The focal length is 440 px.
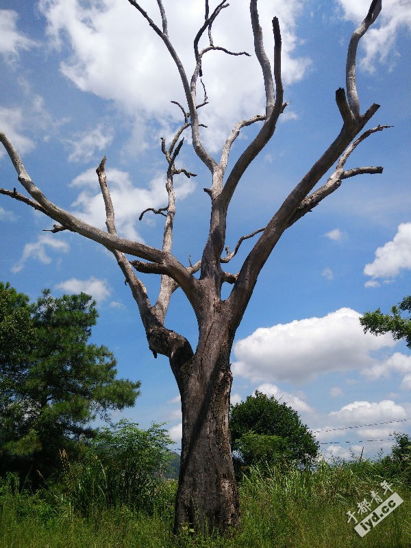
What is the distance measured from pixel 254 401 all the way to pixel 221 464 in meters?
13.2

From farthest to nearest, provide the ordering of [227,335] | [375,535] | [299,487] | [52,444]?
[52,444] → [299,487] → [227,335] → [375,535]

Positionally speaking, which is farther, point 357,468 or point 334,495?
point 357,468

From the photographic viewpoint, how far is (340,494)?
21.9 ft

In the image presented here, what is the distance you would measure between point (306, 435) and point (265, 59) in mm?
14359

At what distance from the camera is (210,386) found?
17.4 feet

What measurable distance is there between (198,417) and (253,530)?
1.28 m

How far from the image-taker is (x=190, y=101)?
790 centimetres

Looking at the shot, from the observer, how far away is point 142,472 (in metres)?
7.68

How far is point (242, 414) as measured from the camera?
57.0 ft

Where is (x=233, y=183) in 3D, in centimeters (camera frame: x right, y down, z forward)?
(43, -136, 662)

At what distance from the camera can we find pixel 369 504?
18.8 feet

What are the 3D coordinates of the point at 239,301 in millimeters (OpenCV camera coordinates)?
(444, 363, 5789)

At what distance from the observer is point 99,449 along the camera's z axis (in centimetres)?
860

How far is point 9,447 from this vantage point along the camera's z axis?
13422 mm

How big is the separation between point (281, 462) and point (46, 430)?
7.84 m

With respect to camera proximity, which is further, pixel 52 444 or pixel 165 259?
pixel 52 444

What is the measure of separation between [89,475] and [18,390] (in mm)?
8853

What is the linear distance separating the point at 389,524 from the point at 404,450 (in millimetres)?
9714

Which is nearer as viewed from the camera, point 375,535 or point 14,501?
point 375,535

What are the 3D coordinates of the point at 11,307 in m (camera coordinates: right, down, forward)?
(-6.83, 1.20, 15.60)

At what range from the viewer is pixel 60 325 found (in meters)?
16.8

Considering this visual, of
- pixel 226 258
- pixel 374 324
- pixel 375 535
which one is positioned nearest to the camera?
pixel 375 535
